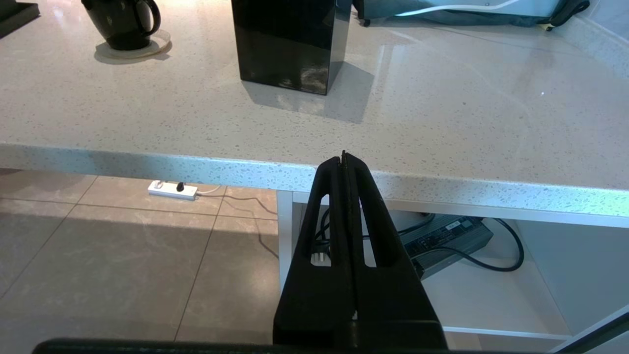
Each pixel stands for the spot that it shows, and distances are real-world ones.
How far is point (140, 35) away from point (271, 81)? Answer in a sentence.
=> The distance is about 24.0 centimeters.
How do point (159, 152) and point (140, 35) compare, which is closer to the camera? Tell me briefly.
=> Closer: point (159, 152)
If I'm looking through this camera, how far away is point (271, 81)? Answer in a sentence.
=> I'd say 43.3 centimeters.
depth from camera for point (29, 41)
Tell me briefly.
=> Maybe 49.2 centimeters.
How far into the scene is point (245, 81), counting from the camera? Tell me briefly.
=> Depth: 44.3 centimeters.
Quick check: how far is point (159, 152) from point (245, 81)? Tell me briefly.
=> roughly 16.6 centimeters
